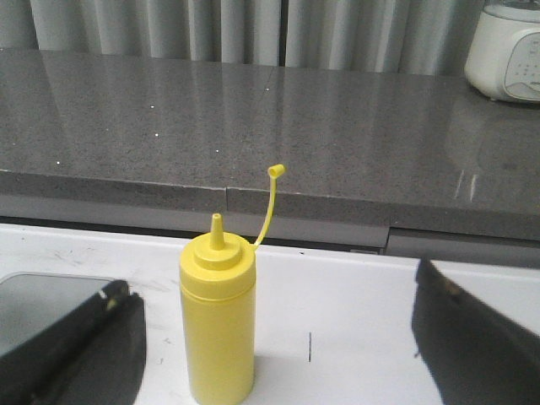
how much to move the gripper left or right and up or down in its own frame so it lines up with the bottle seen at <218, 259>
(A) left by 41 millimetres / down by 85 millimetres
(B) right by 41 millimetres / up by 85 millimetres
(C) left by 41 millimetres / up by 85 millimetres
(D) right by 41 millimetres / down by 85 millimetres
A
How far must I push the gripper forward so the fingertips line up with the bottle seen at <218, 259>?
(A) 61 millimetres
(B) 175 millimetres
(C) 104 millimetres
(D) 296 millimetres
B
